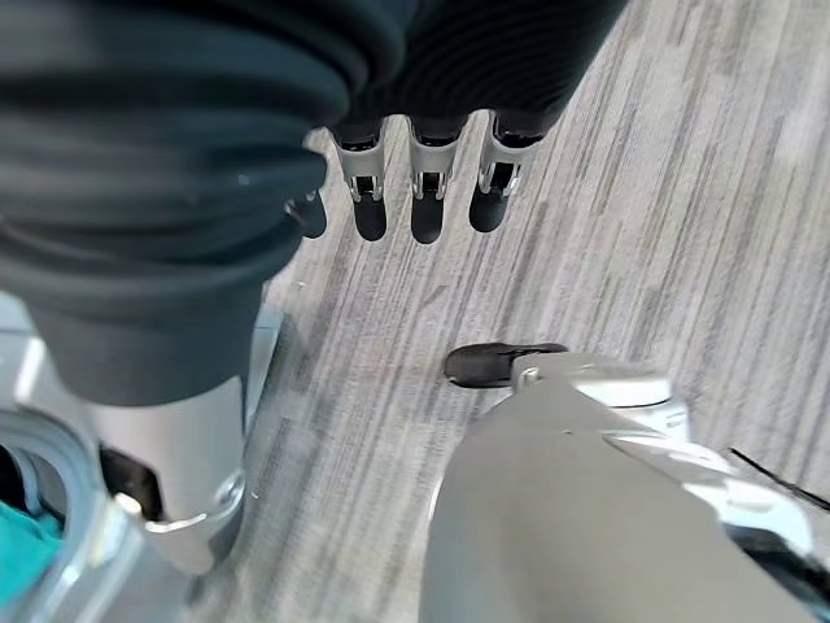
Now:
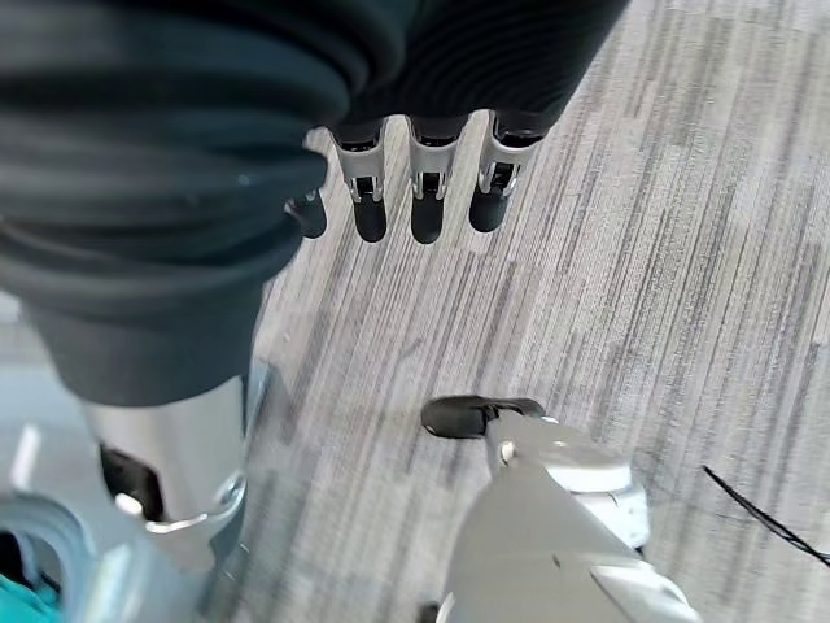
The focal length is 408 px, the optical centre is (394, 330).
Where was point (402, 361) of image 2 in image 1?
[424, 308]
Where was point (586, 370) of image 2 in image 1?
[621, 315]
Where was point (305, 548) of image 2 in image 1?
[317, 496]
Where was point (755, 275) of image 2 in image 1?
[802, 214]
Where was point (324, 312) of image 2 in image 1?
[342, 258]
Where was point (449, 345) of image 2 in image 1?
[474, 292]
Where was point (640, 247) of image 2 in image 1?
[681, 184]
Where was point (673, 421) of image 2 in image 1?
[711, 368]
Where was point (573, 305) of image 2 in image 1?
[608, 248]
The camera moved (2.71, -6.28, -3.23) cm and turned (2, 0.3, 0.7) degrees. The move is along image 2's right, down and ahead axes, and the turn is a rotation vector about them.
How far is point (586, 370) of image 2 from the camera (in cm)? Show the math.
Match in image 1: (621, 315)
Lens distortion: small
With the camera's turn undone = (621, 315) rotated by (-2, -0.3, -0.7) degrees = (618, 327)
Shift in y = 327 − 370 = -43 px
Pixels from centre = 327 − 330 = -3 px
Depth = (focal length × move down − pixels from centre × move ahead) ÷ shift = (408 × (-6.28) − (-3) × (-3.23)) ÷ (-43) = (-2562.24 − 9.69) ÷ (-43) = -2571.93 ÷ (-43) = 59.8 cm
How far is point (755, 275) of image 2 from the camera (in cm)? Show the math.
Match in image 1: (802, 214)
Lens distortion: small
With the camera's turn undone = (802, 214) rotated by (-2, -0.3, -0.7) degrees = (793, 225)
Shift in y = 225 − 275 = -50 px
Pixels from centre = 225 − 330 = -105 px
Depth = (focal length × move down − pixels from centre × move ahead) ÷ shift = (408 × (-6.28) − (-105) × (-3.23)) ÷ (-50) = (-2562.24 − 339.15) ÷ (-50) = -2901.39 ÷ (-50) = 58.0 cm
